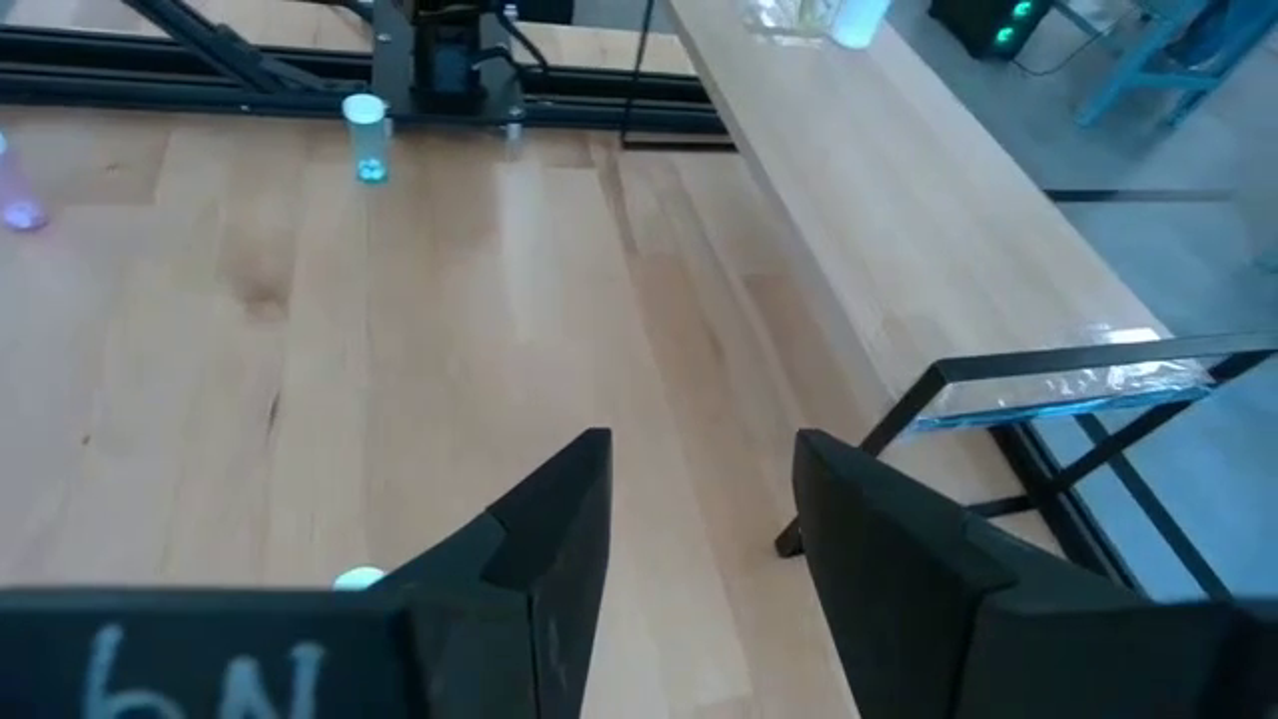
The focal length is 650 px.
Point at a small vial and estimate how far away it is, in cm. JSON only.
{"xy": [362, 106], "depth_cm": 46.2}
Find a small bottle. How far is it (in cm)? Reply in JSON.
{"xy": [24, 212], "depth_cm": 40.5}
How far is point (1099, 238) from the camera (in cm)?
232.1
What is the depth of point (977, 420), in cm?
28.9
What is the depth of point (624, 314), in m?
0.476
